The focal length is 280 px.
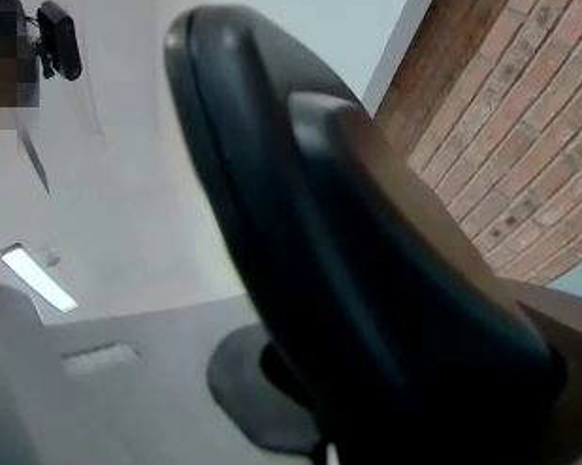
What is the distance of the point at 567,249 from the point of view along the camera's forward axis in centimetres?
47.6

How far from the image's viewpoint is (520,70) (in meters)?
0.362

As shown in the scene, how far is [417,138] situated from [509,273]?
45.5 centimetres

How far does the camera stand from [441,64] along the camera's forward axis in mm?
492

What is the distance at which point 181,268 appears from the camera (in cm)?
392.1

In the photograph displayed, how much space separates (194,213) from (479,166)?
2.117 metres

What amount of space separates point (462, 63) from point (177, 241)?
3.503m

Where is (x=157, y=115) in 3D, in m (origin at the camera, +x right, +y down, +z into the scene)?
(-1.047, -0.784, 2.134)

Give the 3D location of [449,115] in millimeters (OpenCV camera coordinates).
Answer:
(350, -256, 546)

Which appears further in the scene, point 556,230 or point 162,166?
point 162,166

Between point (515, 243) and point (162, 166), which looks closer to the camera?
point (515, 243)

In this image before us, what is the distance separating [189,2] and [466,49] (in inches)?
47.74

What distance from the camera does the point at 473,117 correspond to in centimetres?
50.0

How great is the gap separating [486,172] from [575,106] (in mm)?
257

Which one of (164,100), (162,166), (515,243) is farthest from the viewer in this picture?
(162,166)

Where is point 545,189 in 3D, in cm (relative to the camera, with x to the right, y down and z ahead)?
(52.8, -5.6, 45.1)

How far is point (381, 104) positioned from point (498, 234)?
0.469m

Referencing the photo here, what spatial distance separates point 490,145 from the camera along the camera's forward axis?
19.81 inches

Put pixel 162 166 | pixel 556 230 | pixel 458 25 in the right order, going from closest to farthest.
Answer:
pixel 458 25
pixel 556 230
pixel 162 166

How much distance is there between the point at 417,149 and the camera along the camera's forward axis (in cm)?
66.9

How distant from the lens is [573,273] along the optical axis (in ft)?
1.566

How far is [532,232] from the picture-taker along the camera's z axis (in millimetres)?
531

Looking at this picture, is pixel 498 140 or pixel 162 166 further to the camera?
pixel 162 166
